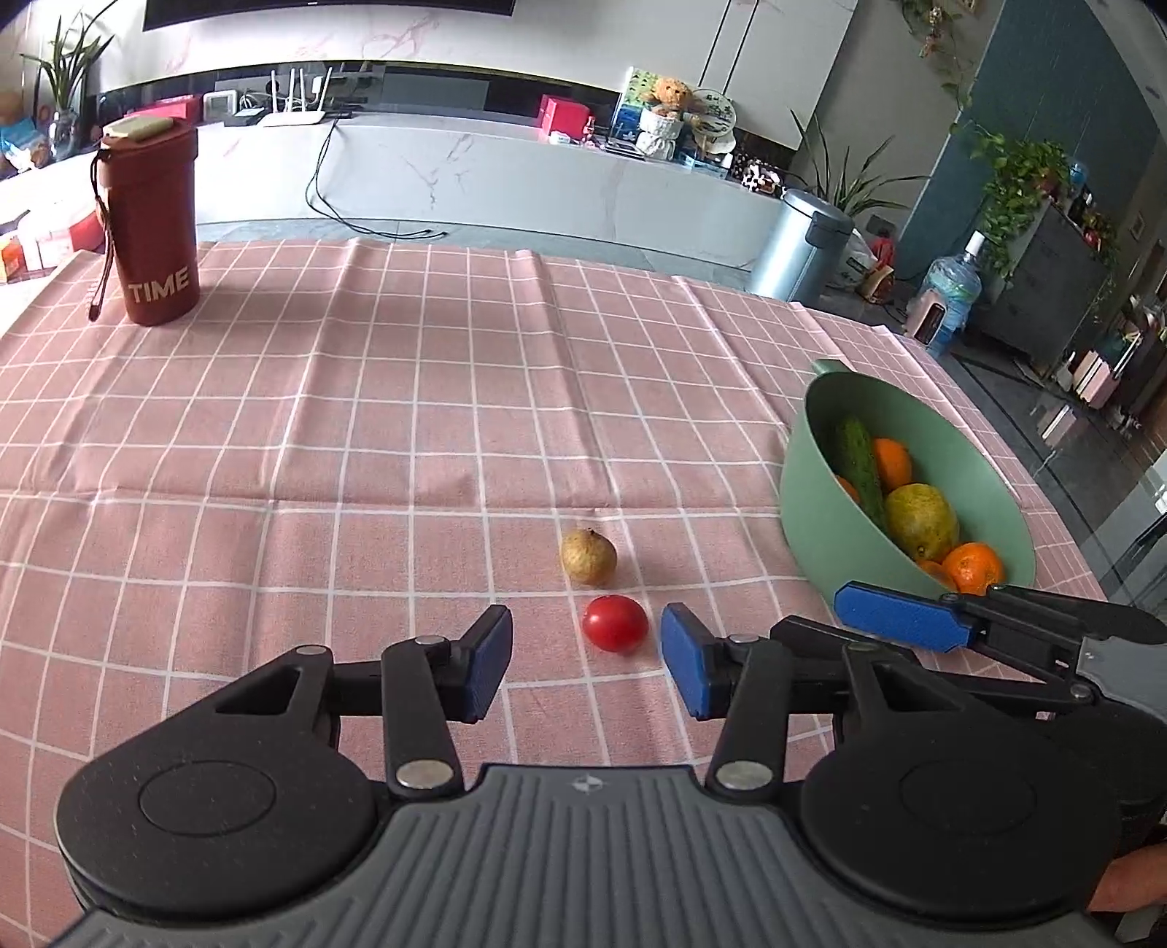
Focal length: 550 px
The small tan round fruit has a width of three centimetres.
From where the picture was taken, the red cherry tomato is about twenty-three centimetres away.
